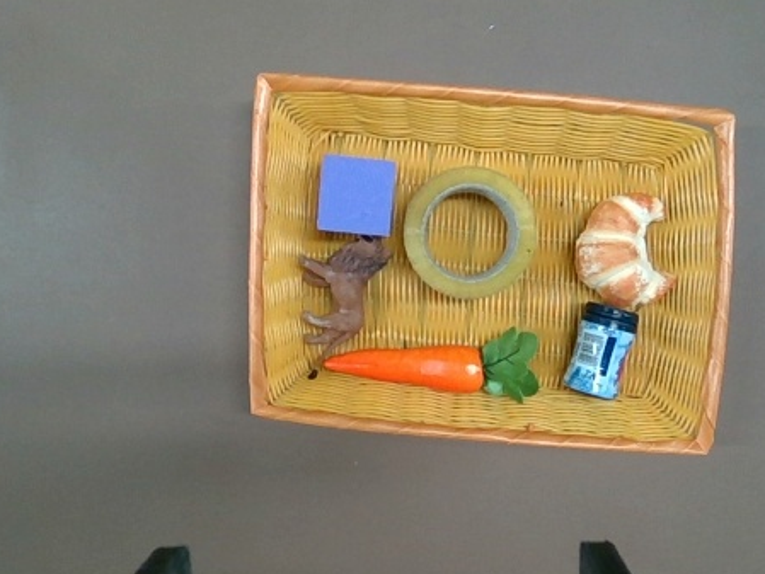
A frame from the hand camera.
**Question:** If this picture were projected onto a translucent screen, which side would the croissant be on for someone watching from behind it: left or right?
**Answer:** left

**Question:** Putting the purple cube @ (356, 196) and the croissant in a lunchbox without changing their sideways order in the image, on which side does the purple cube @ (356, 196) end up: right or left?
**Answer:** left

